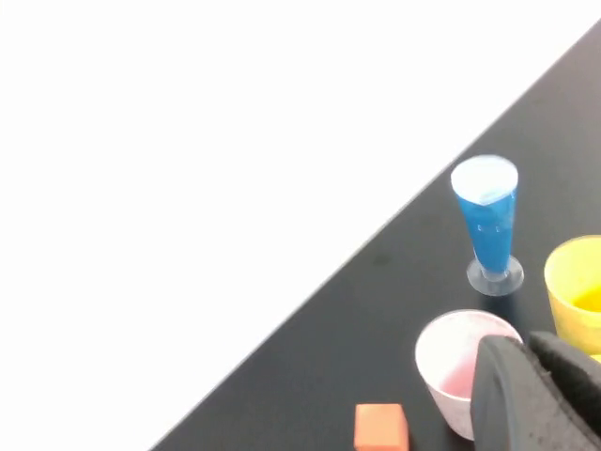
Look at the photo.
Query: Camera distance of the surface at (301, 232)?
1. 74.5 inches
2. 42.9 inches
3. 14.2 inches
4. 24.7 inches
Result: 4. 24.7 inches
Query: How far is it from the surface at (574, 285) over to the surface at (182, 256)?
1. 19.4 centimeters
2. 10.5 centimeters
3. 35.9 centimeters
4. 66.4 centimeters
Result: 3. 35.9 centimeters
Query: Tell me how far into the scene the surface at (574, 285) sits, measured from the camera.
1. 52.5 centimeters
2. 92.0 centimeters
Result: 1. 52.5 centimeters
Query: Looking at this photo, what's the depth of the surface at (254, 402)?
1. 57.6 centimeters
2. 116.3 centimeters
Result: 1. 57.6 centimeters
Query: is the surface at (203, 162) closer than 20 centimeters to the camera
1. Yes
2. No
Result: 2. No
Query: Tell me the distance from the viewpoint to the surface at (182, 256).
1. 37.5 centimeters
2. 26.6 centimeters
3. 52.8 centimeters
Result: 3. 52.8 centimeters
